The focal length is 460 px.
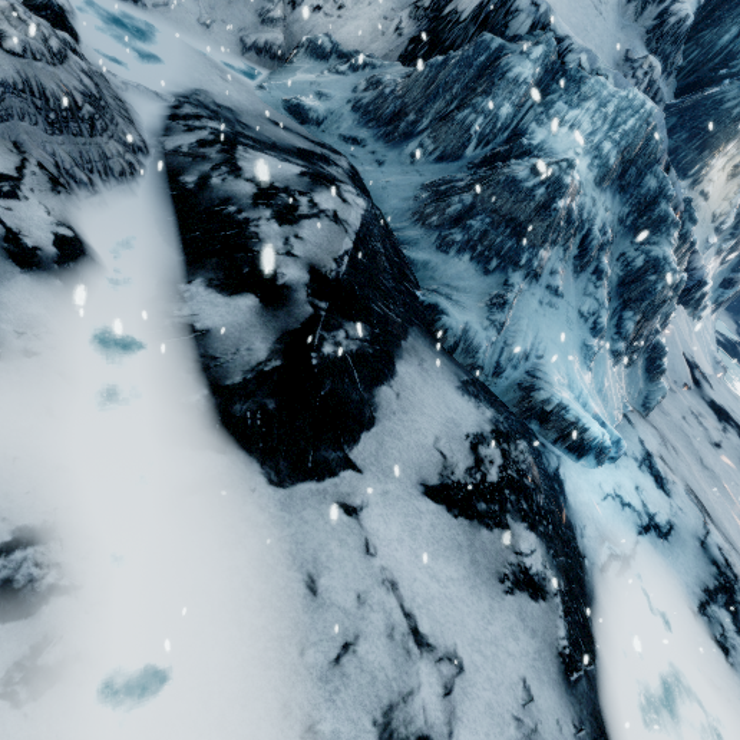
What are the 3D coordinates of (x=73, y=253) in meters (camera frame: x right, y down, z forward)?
(-3.17, -1.27, 5.13)

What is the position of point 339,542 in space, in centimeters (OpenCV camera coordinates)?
(-30, 177, 475)

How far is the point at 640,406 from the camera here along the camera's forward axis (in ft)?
40.4

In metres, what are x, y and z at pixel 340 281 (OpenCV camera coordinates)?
(-0.39, -1.22, 6.36)

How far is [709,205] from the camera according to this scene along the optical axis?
21.5m

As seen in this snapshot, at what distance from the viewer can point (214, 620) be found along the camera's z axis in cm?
402

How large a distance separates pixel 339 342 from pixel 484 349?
347 centimetres

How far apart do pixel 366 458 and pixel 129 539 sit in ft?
8.06

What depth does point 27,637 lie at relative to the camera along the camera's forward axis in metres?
3.26

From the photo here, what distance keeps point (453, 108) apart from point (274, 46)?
16.1ft

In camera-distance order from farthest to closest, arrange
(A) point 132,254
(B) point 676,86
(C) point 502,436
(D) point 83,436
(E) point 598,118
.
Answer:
(B) point 676,86, (E) point 598,118, (C) point 502,436, (A) point 132,254, (D) point 83,436

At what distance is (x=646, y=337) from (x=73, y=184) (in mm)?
13140

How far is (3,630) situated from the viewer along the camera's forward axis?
3199 millimetres

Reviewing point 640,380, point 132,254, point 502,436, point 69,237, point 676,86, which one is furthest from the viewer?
point 676,86

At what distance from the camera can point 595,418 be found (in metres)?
9.56

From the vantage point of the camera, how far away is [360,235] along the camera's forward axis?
7.13 m

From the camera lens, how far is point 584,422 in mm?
8512

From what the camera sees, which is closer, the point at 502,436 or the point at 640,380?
the point at 502,436

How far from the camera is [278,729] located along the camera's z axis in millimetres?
3731

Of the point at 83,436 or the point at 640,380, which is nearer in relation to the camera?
the point at 83,436

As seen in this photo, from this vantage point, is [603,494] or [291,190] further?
[603,494]

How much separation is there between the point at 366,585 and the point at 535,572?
248 cm

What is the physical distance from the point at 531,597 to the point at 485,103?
1028 centimetres
